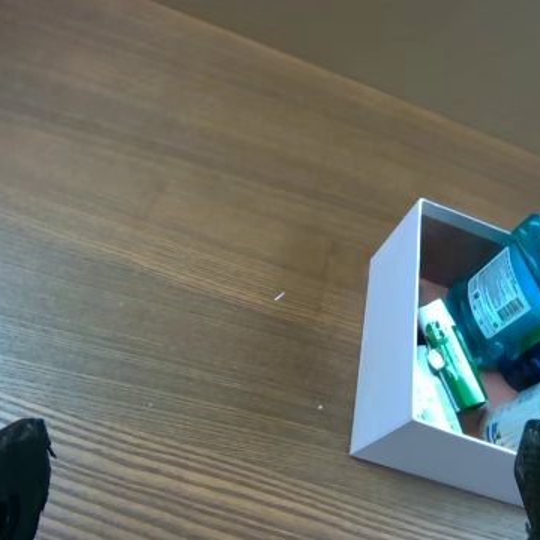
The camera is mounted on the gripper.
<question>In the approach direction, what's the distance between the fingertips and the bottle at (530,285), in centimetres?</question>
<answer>approximately 24.8 cm</answer>
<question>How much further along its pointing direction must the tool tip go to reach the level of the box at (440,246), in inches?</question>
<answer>approximately 13.0 in</answer>
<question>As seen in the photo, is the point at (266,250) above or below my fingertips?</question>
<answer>above</answer>
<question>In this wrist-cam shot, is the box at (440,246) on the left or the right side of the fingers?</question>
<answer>right</answer>
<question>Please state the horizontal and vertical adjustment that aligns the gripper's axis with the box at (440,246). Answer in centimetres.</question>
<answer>right: 13.8 cm / down: 10.0 cm</answer>
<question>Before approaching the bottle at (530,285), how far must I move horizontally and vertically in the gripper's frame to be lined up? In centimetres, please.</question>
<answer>right: 18.1 cm / down: 9.6 cm</answer>
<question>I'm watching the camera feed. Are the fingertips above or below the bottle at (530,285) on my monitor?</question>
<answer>below</answer>
